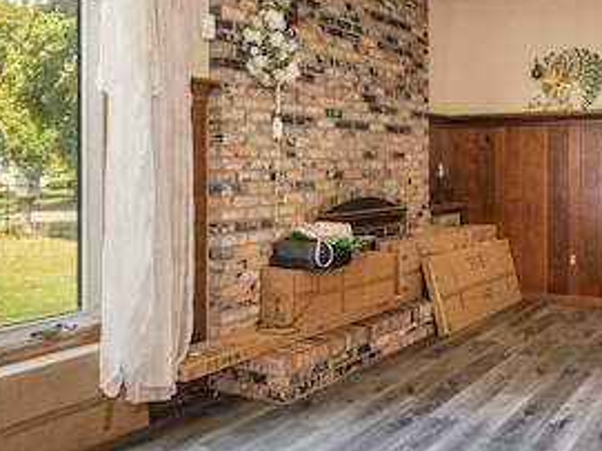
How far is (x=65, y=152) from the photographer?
3581 millimetres

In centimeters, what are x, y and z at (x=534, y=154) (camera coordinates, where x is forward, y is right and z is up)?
(652, 221, 67)

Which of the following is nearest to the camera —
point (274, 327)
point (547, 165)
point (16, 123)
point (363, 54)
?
point (16, 123)

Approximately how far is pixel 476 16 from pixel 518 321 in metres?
3.01

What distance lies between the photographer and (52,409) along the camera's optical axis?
3.31 metres

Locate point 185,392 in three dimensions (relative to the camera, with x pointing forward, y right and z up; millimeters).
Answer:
(4123, -611, -905)

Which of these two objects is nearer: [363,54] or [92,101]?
[92,101]

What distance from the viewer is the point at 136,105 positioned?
3.47 meters

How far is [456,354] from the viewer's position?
481 cm

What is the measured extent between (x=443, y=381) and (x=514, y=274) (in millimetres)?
2601

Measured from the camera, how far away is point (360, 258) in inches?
189

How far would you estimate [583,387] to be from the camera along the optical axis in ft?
13.0

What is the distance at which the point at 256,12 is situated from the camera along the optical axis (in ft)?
14.1

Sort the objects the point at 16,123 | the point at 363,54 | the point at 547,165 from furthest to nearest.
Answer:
1. the point at 547,165
2. the point at 363,54
3. the point at 16,123

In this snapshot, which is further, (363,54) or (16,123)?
(363,54)

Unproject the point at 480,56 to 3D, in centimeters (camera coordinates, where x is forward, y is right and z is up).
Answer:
(677, 177, 166)

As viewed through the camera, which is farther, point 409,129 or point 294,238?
point 409,129

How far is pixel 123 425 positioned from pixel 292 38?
2.42 meters

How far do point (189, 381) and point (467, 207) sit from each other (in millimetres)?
3852

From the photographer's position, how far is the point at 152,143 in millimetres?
3542

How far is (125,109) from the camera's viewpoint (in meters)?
3.47

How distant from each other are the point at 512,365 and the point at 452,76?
11.3 ft

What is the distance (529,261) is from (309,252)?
10.4 feet
